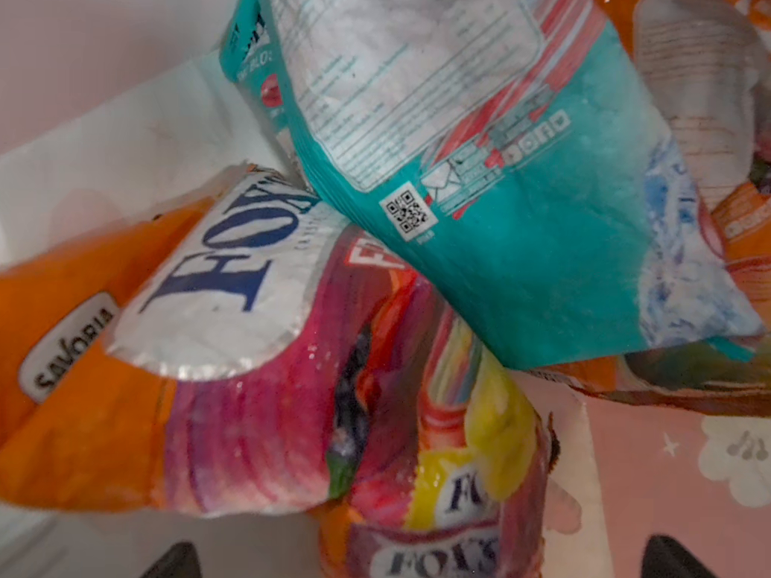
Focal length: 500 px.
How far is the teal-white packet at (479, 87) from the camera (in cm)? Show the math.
True size ~ 6.8 cm
Opposite edges: (321, 196), (597, 6)
Apparent size = sqrt((597 - 321)**2 + (196 - 6)**2) = 335 px
Distance from the camera = focal length * true size / apparent size = 500 * 6.8 / 335 = 10.1 cm
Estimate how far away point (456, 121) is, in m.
0.10
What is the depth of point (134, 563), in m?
0.12
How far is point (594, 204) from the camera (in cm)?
10.6
